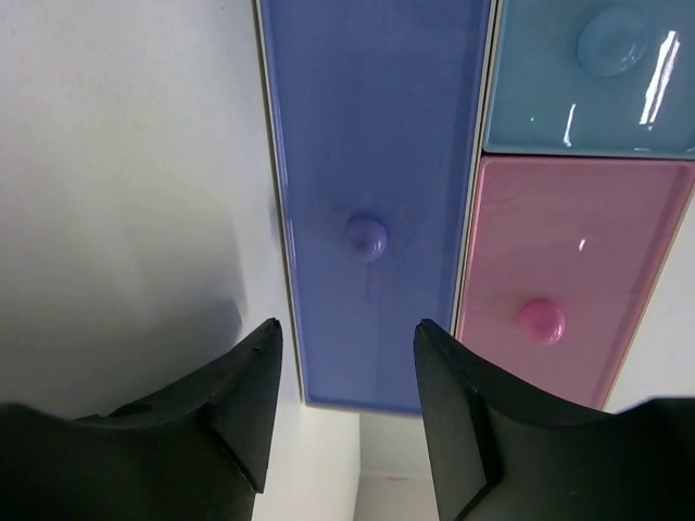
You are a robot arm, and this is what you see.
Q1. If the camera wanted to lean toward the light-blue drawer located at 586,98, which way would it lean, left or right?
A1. right

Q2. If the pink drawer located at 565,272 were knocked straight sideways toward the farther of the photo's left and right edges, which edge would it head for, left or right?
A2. left

